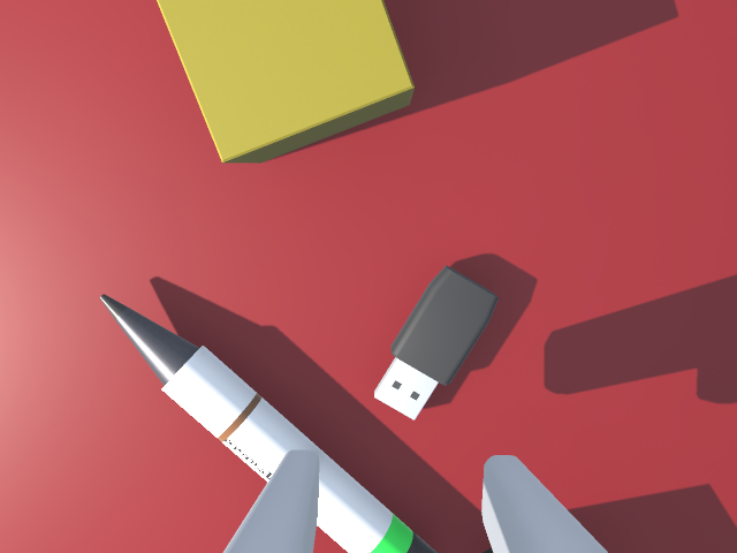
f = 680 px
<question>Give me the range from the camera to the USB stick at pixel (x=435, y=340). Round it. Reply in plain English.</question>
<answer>It's 17 centimetres away.</answer>
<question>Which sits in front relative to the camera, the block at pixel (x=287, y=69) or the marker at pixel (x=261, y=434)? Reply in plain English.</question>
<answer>Going with the block.</answer>
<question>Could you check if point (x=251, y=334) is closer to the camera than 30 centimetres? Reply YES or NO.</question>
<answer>YES</answer>
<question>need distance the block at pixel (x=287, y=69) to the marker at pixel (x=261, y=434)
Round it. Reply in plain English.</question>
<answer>I'd say 9 centimetres.</answer>
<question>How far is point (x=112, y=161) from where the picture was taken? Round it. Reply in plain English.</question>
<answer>Its depth is about 17 centimetres.</answer>
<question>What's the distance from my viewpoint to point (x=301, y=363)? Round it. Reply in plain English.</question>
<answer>The depth is 18 centimetres.</answer>
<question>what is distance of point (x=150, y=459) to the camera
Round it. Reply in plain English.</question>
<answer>Point (x=150, y=459) sits about 18 centimetres away.</answer>
